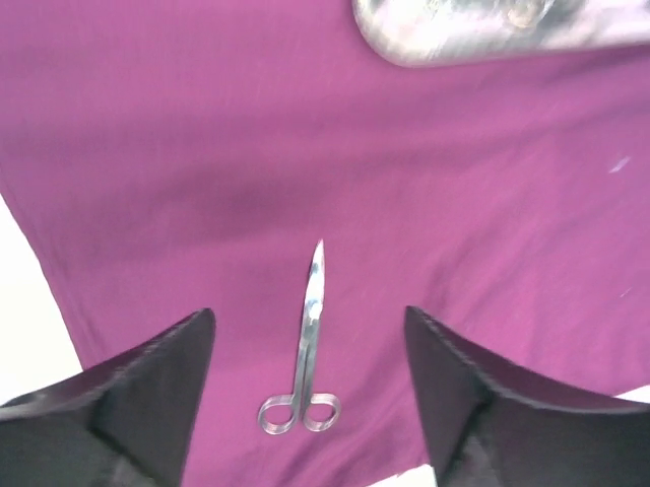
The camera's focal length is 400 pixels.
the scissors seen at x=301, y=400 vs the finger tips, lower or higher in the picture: lower
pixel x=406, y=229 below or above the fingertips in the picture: above
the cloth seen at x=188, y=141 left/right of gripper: left
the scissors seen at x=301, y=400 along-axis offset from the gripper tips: 2 cm
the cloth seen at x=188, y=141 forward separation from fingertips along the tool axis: 9 cm
